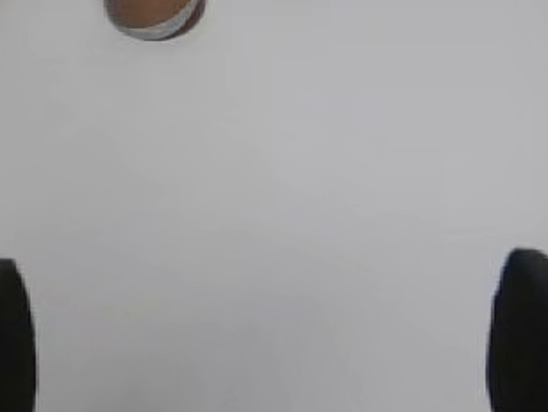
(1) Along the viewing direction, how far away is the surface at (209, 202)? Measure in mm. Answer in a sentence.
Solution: It's roughly 417 millimeters from the lens.
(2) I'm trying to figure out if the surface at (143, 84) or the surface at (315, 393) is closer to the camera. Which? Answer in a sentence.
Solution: The surface at (315, 393) is nearer.
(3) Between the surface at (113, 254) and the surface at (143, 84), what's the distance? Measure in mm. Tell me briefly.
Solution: Straight line: 101 millimeters.
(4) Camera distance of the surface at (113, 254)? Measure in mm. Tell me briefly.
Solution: Roughly 401 millimeters from the viewpoint.
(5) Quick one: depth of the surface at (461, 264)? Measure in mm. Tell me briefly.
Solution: Close to 404 millimeters.
